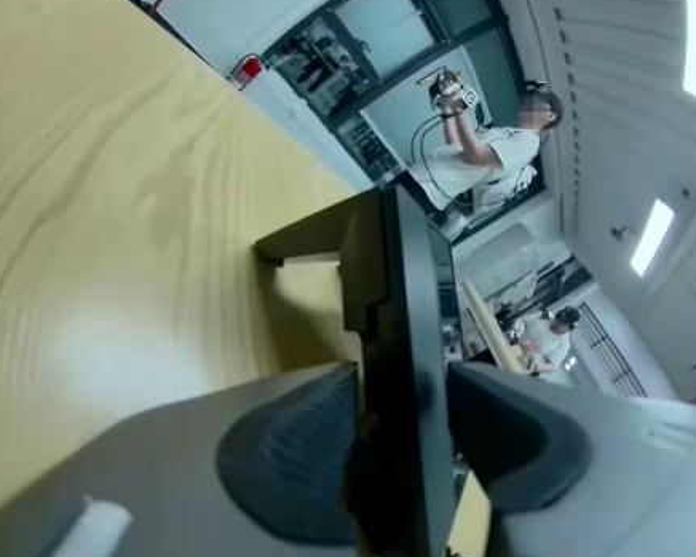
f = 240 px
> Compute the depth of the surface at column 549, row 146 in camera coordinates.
2.06 meters.
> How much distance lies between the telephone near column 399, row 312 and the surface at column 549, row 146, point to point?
3.57 meters.
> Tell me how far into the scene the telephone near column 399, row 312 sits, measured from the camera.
0.09 meters.
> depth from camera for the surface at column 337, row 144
2.18 meters.
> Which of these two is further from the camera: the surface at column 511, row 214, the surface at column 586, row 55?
The surface at column 511, row 214.
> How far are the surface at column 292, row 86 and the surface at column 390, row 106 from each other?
0.94 meters.
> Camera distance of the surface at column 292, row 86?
1.78 meters.
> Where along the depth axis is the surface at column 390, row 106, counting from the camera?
1.98 meters.
